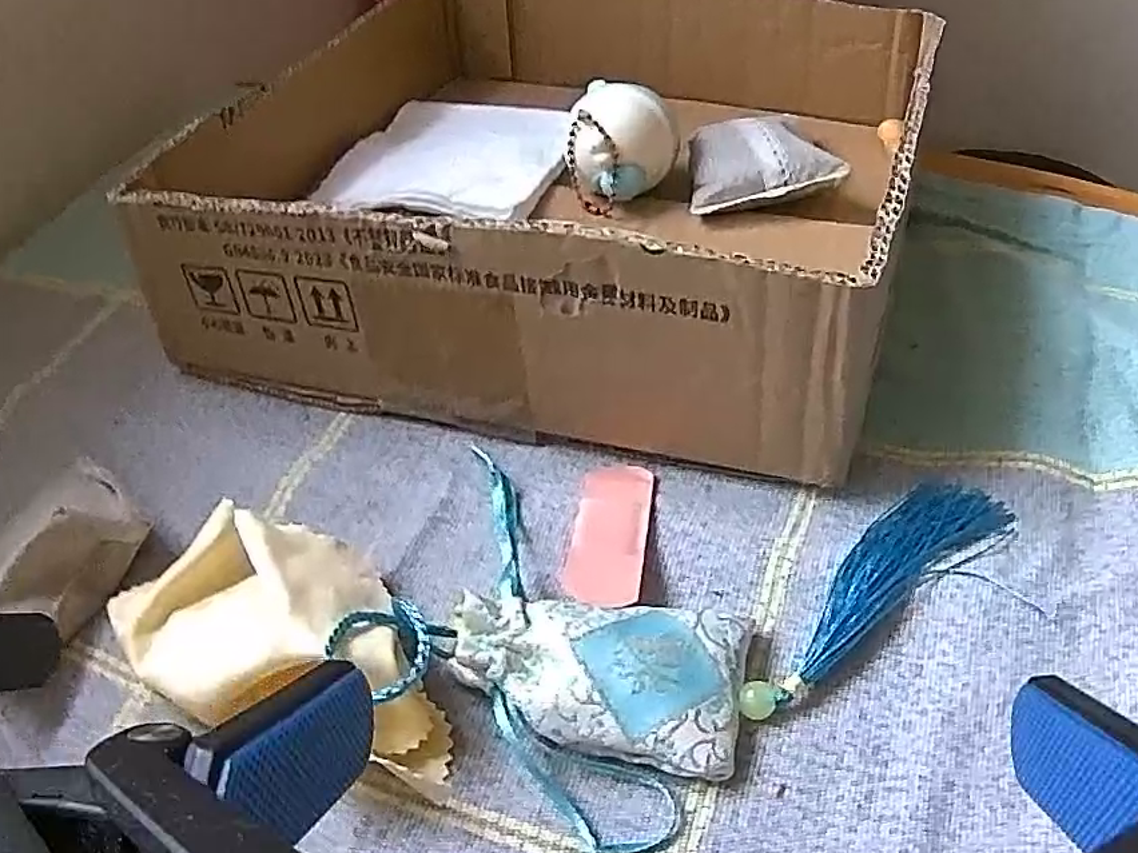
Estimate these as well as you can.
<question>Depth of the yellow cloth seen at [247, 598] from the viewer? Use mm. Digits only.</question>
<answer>237</answer>
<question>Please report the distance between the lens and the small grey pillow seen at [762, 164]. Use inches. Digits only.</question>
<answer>14.7</answer>
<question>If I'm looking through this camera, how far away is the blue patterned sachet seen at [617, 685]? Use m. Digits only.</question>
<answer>0.227</answer>
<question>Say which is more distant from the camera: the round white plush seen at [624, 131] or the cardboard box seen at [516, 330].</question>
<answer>round white plush</answer>
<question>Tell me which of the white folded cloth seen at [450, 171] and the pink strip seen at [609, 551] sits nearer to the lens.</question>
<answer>pink strip</answer>
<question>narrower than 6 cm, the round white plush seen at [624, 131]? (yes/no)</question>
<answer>Yes</answer>
